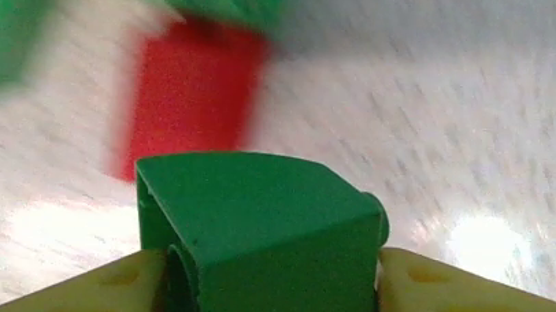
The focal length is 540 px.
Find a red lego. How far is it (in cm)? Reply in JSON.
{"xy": [192, 95], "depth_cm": 12.6}
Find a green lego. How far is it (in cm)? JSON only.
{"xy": [263, 271], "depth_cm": 7.4}
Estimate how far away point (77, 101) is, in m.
0.164
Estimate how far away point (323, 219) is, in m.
0.080
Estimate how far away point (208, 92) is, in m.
0.125
